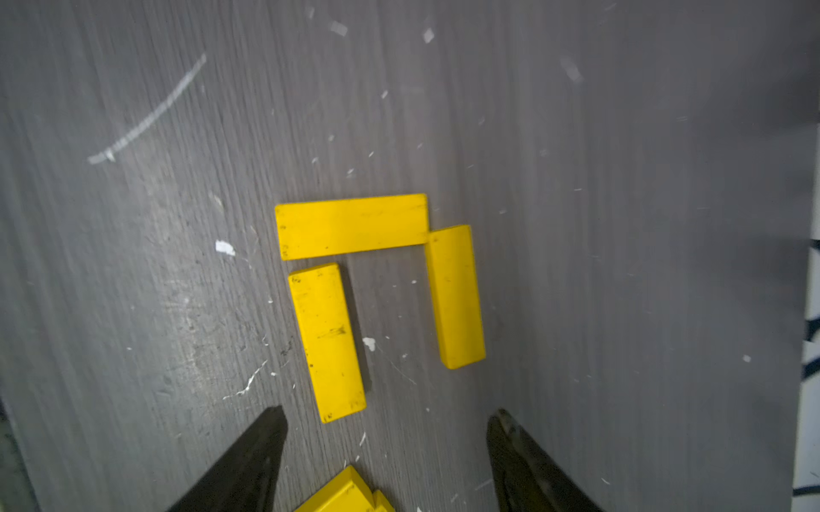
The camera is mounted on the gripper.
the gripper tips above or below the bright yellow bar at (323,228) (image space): below
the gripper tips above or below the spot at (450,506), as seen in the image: above
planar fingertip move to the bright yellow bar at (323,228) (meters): left by 0.04, then up by 0.03
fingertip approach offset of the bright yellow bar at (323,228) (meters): 0.08
